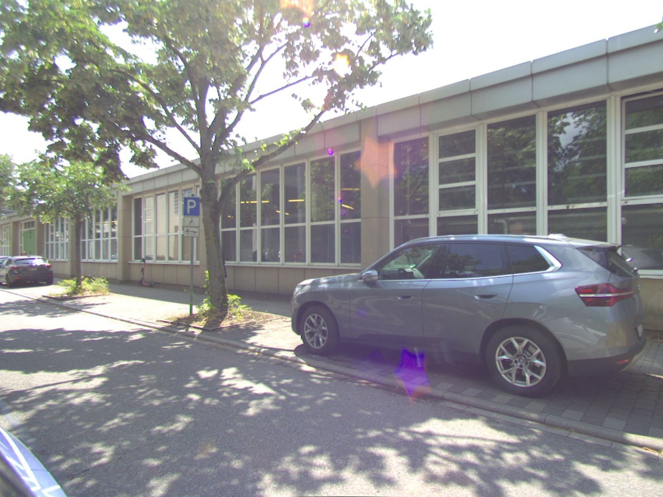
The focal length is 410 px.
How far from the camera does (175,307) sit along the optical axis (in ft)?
39.3

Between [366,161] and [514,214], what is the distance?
4.80m

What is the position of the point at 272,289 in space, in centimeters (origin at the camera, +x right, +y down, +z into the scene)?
(-183, 125, 1303)

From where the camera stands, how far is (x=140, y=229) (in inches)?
821

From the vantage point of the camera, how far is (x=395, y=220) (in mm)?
10056

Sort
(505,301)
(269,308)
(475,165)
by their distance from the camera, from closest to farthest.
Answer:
(505,301) < (475,165) < (269,308)

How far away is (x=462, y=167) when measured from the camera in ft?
30.2

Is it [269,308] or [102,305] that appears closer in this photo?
[269,308]

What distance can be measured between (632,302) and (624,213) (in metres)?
4.19

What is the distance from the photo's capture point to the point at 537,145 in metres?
8.31

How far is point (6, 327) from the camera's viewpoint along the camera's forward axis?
9142mm

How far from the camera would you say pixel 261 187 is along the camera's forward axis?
45.0ft

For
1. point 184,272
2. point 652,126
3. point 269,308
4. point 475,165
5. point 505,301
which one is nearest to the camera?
point 505,301

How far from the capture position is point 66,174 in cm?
1483

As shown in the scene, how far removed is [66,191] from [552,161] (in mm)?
14692

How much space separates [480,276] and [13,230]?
42.5 m

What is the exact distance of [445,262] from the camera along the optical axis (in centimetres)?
484

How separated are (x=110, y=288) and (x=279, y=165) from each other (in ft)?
38.1

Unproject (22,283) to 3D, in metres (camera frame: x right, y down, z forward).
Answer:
(-14.63, 1.59, 20.17)

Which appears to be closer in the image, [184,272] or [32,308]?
[32,308]

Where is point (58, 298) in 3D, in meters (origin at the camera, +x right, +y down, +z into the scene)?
(-9.55, 1.70, 14.82)

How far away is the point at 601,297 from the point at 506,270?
938mm

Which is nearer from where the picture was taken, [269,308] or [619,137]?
[619,137]
